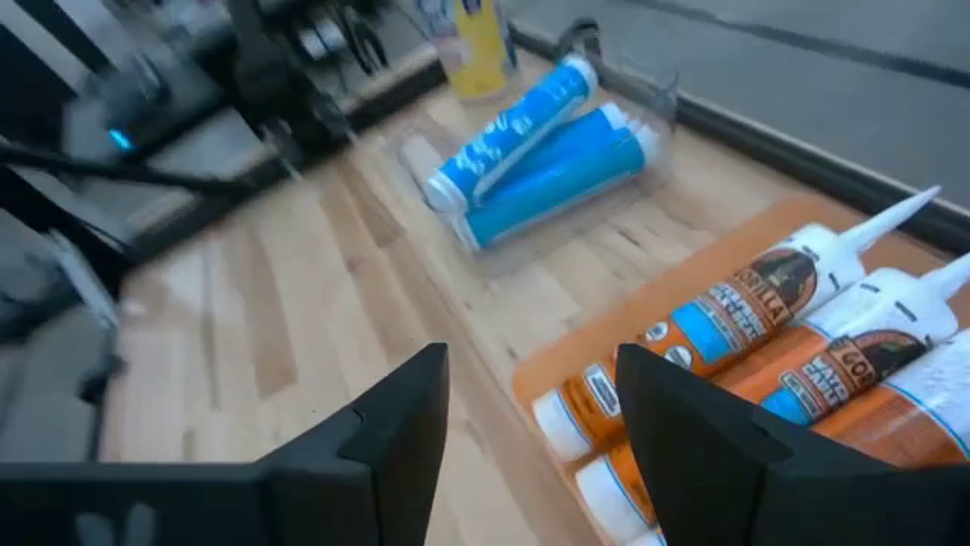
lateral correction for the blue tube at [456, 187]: left
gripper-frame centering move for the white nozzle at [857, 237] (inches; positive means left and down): [-9, 1]
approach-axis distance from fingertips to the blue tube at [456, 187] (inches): 14
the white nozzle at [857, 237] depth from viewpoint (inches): 12
